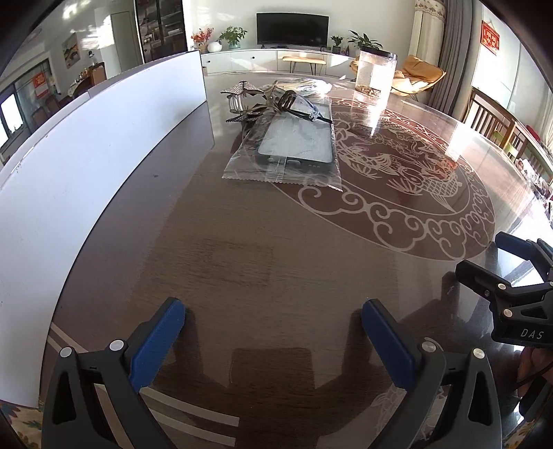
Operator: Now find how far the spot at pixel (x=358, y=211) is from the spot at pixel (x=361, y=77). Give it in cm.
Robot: The direct distance between the spot at pixel (x=361, y=77) and the spot at pixel (x=358, y=211) works out to 40.2 cm.
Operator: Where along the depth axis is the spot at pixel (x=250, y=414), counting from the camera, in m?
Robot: Seen from the camera, the spot at pixel (x=250, y=414) lies at a depth of 0.082 m.
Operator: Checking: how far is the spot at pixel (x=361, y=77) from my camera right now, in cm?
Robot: From the lens, the spot at pixel (x=361, y=77) is about 33.4 cm away.
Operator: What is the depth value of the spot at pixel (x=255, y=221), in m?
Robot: From where the picture was taken, the spot at pixel (x=255, y=221) is about 0.150 m away.
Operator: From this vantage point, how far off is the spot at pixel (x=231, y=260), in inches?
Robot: The distance between the lens and the spot at pixel (x=231, y=260) is 5.2 in.
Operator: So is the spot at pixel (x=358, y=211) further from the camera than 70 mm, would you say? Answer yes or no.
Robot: yes
